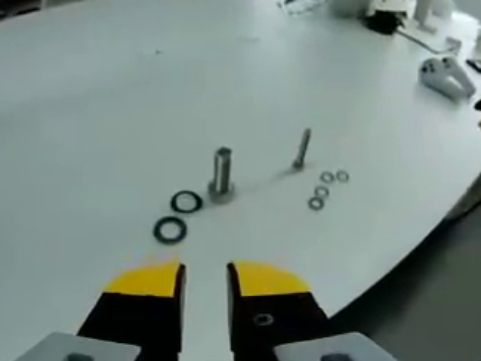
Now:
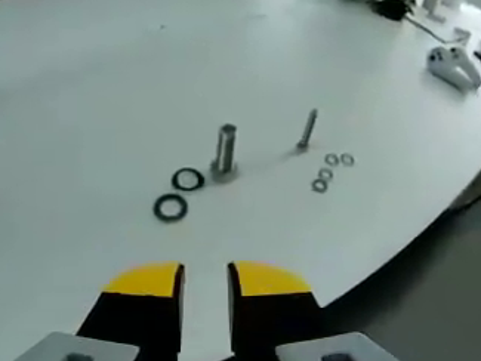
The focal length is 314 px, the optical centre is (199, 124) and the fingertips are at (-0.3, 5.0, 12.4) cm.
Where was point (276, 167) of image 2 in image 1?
[272, 187]
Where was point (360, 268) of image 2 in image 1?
[360, 283]
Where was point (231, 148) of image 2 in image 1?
[227, 170]
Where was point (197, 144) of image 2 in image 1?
[195, 167]
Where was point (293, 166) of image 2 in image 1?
[289, 185]
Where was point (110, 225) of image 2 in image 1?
[110, 248]
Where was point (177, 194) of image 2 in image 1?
[176, 217]
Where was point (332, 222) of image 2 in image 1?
[329, 239]
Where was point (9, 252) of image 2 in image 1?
[12, 275]
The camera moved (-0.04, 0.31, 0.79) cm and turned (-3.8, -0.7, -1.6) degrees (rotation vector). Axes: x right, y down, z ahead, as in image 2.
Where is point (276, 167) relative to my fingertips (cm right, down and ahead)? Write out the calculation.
Match in image 1: (272, 187)
Lens distortion: small
With the camera's turn undone = (272, 187) rotated by (3.8, 0.7, 1.6) degrees = (274, 168)
Parallax in x = 274 - 276 = -2 px, too small to triangulate
Estimated depth ≈ 36.3 cm
Right of the camera ≈ 9.1 cm
Down from the camera ≈ 5.2 cm
Offset = (right, down, depth) - fingertips = (9.1, 5.2, 36.3) - (-0.3, 5.0, 12.4) = (9.4, 0.2, 23.9) cm
Is that point where the fingertips would close? no
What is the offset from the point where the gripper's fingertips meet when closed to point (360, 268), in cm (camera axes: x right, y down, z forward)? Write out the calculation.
Match in image 1: (360, 283)
Lens distortion: too large to triangulate
Estimated depth ≈ 26.1 cm
Right of the camera ≈ 16.1 cm
Down from the camera ≈ 14.4 cm
Offset = (right, down, depth) - fingertips = (16.1, 14.4, 26.1) - (-0.3, 5.0, 12.4) = (16.4, 9.4, 13.7) cm
Is that point where the fingertips would close? no
